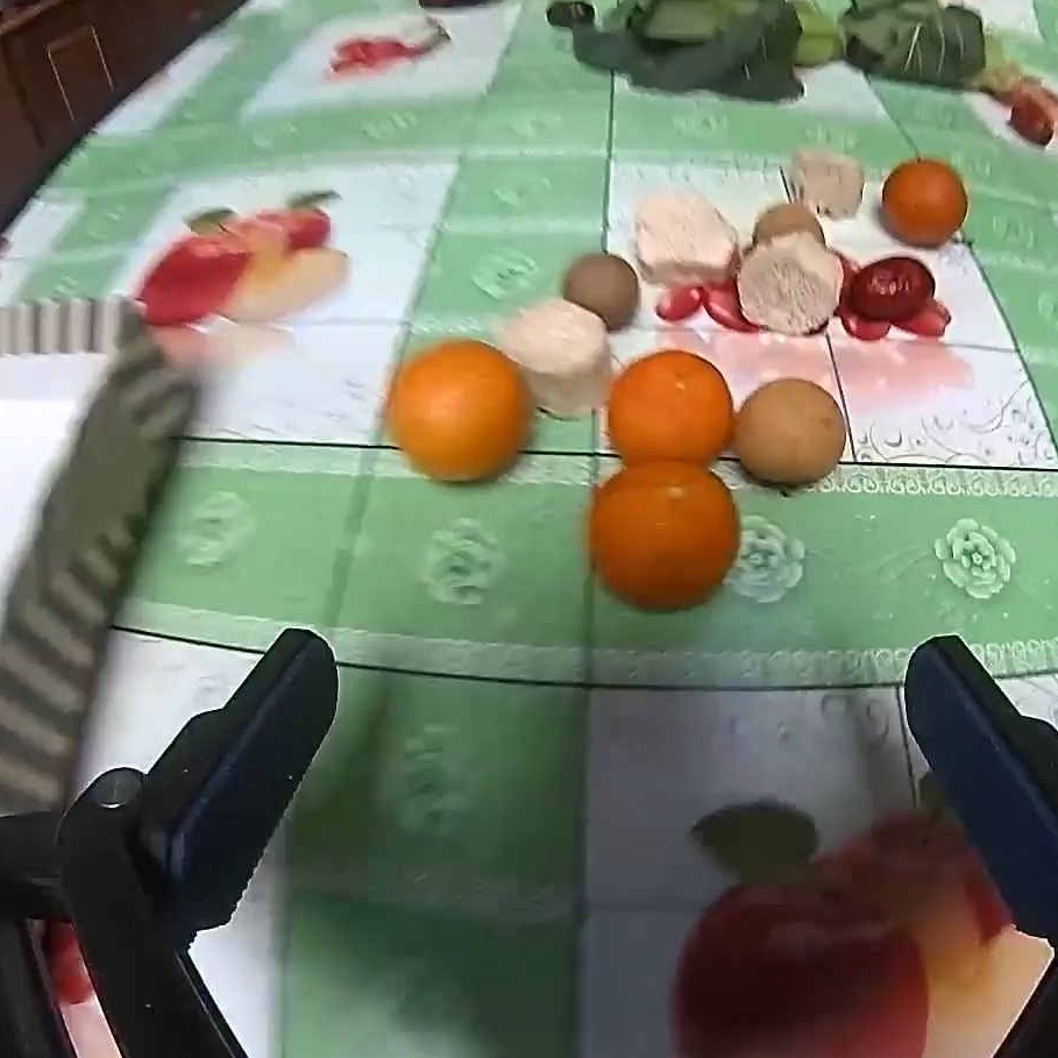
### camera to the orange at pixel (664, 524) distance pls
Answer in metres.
About 0.141 metres from the camera.

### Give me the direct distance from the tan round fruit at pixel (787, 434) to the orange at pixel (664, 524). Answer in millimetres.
Just about 42 millimetres.

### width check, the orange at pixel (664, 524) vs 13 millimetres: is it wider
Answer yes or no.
yes

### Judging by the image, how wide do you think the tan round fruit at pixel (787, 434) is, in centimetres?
2.7 centimetres, roughly.

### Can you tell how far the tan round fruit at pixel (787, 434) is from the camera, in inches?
Estimated at 6.4 inches.

